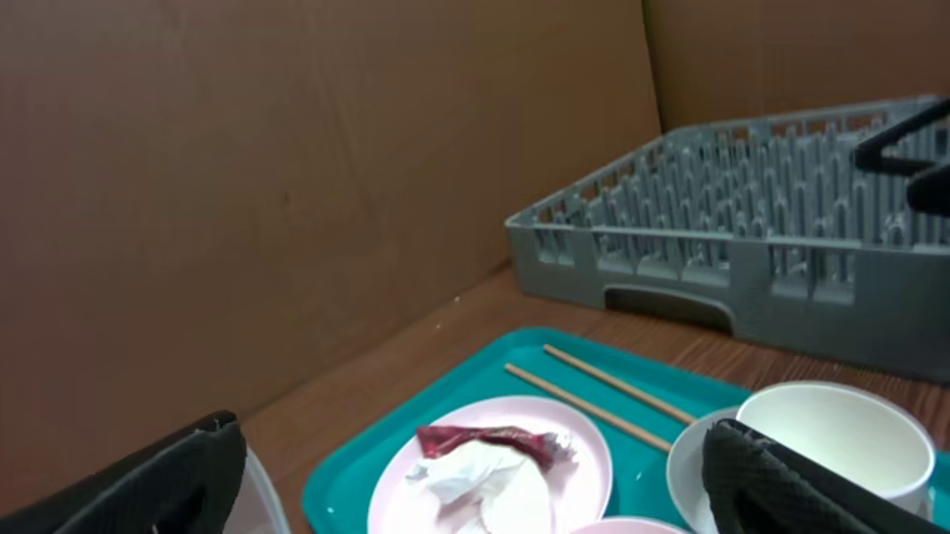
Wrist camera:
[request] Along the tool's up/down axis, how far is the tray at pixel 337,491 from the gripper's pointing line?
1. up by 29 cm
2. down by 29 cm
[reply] 2. down by 29 cm
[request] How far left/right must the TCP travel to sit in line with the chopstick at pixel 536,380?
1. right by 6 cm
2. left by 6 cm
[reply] 1. right by 6 cm
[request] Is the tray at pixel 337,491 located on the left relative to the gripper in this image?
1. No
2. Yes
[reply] 2. Yes
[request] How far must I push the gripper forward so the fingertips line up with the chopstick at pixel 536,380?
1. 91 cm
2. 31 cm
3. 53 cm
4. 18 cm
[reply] 2. 31 cm
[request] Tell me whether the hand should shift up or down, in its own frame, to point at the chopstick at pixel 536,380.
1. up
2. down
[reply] 2. down
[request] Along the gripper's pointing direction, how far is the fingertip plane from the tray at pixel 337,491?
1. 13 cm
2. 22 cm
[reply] 2. 22 cm
